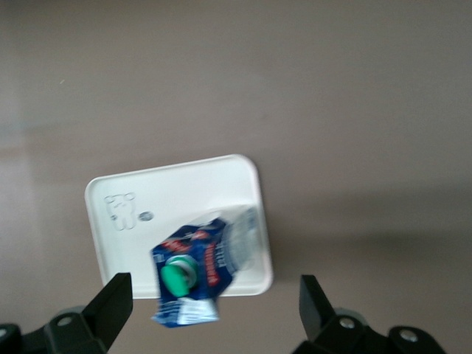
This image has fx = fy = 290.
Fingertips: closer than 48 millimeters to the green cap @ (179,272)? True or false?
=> False.
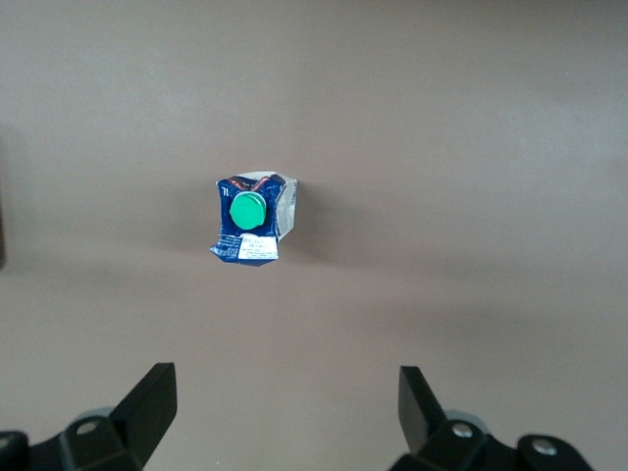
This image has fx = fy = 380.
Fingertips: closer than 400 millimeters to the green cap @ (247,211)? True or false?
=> True.
